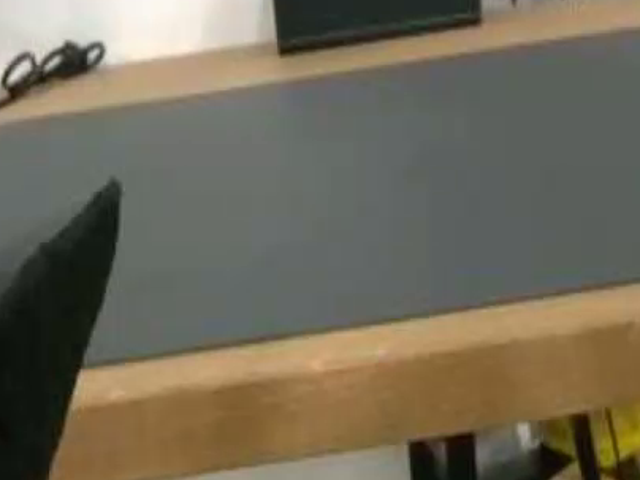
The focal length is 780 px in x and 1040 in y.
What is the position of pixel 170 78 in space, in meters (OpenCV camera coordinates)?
(-0.141, -0.115, 0.737)

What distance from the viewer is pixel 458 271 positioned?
10.64 inches

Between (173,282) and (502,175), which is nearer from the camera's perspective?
(173,282)

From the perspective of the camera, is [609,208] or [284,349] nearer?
[284,349]

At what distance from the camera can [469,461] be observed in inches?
46.97

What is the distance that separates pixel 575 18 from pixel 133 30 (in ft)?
1.59

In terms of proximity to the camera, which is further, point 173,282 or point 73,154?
point 73,154

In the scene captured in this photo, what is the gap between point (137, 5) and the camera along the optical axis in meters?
0.87

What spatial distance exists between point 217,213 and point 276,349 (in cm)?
12.3

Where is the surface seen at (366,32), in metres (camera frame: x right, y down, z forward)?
(0.047, -0.153, 0.753)

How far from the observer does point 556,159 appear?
35.7cm

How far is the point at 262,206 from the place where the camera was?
1.176 feet

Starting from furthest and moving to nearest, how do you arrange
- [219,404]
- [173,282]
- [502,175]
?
[502,175], [173,282], [219,404]

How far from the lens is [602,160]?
0.35 meters

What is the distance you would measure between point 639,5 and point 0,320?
0.70 metres

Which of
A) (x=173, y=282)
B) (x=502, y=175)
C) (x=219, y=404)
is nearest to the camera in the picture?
(x=219, y=404)

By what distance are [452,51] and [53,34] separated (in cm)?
48.0

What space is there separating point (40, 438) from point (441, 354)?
146 mm

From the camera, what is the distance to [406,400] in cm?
23.6

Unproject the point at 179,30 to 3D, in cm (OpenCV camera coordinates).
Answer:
(-15.8, -17.9, 88.2)

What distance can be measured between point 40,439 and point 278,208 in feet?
0.82

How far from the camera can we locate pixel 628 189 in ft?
1.03

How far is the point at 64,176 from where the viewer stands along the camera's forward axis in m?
0.45
